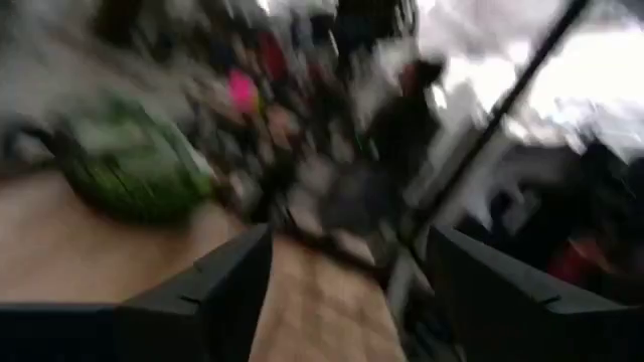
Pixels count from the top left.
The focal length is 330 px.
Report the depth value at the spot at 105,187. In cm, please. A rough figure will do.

Looks like 50cm.

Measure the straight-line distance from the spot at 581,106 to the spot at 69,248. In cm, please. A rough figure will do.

Looks like 437cm.

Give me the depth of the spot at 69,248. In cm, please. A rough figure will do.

Maybe 44cm.

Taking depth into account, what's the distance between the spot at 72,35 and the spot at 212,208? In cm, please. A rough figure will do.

About 523cm, straight-line.

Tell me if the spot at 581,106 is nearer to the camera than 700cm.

yes

